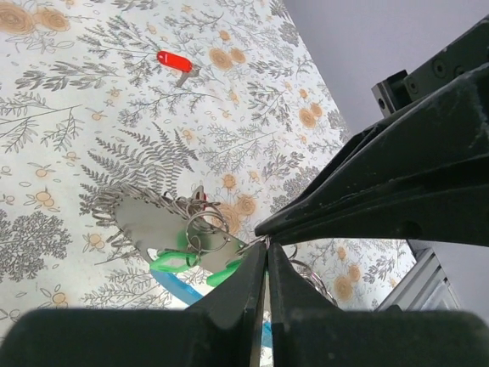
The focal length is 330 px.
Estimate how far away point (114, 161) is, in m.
0.360
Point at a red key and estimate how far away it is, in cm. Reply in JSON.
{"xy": [166, 59], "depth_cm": 44.8}
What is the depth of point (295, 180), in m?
0.528
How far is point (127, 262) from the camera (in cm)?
33.4
